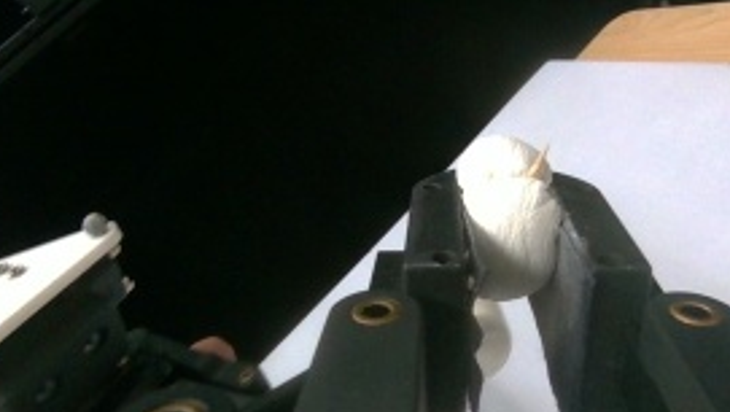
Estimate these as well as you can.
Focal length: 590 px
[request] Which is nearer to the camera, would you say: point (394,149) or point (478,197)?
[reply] Point (478,197)
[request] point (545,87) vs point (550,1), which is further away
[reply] Point (550,1)
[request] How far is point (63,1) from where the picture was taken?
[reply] 961 mm
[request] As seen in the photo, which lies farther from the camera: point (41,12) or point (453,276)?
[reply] Point (41,12)
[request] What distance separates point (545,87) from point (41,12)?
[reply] 813 mm
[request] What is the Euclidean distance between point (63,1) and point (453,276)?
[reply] 1053 mm
